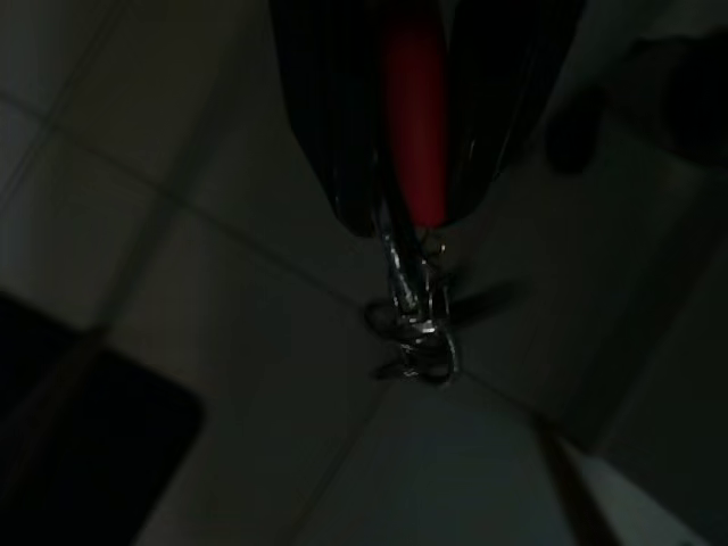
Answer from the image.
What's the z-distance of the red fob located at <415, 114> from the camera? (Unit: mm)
72 millimeters.
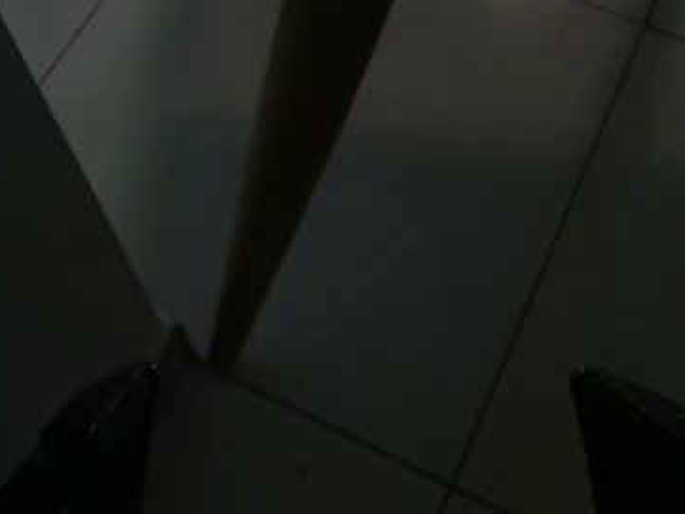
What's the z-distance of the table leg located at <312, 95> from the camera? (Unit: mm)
391 millimeters.
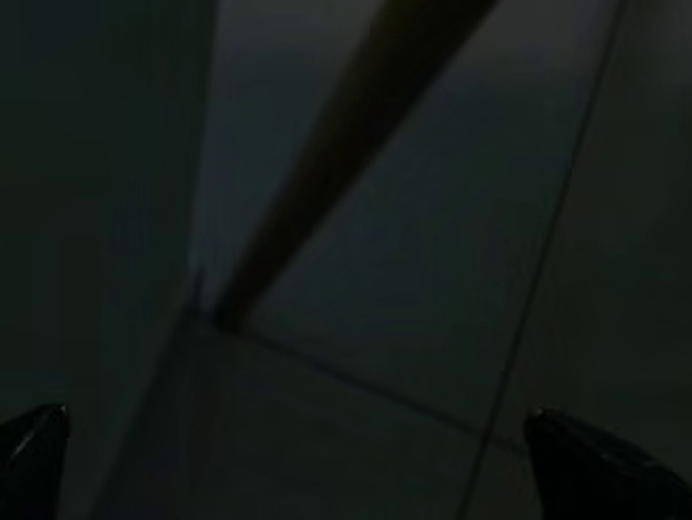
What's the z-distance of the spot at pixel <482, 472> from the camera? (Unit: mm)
749 millimeters.
